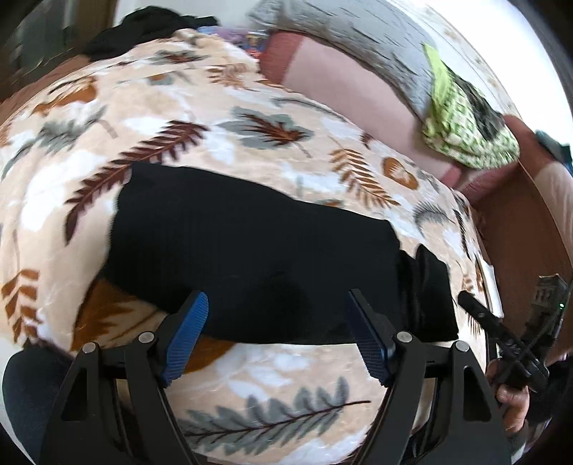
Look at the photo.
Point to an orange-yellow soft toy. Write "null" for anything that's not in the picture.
null
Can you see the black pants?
yes
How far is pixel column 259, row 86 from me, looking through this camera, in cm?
42.4 cm
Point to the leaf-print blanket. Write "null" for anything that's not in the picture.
column 179, row 118
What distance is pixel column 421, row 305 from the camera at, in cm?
21.5 cm
